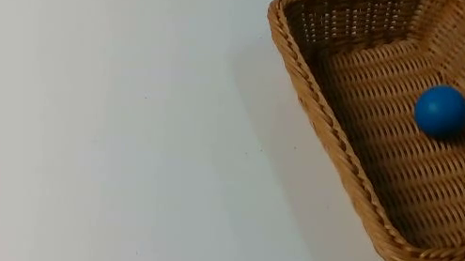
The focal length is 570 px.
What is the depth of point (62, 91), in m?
0.533
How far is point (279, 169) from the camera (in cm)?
49.4
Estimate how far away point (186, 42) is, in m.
0.585
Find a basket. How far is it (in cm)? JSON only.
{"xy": [453, 205], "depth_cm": 47.3}
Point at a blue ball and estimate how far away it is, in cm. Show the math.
Location: (441, 108)
Edges: (441, 85), (441, 137)
Size in pixels = 137 - 85 = 52 px
Physical size ~ 4.4 cm
Distance from the camera = focal length * physical size / size in pixels = 570 * 4.4 / 52 = 48.2 cm
